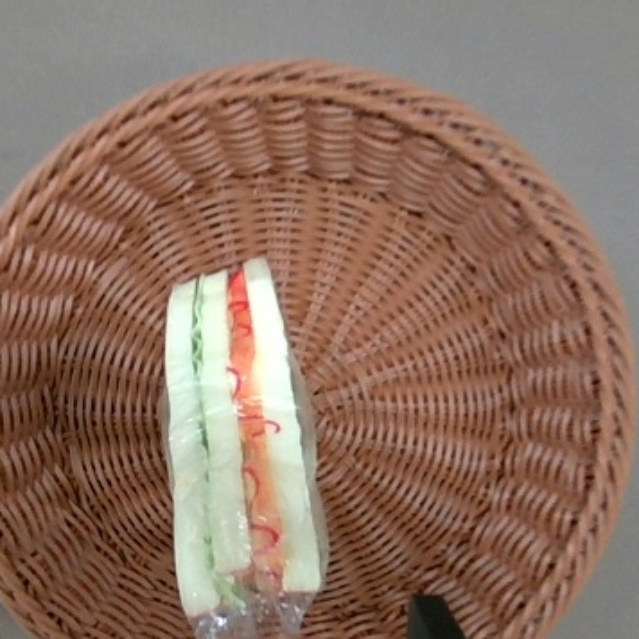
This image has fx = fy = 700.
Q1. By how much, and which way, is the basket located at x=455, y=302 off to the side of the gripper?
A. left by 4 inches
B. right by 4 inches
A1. B

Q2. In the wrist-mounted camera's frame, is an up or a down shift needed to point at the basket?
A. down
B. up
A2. B

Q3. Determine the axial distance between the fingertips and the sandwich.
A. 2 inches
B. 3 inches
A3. B

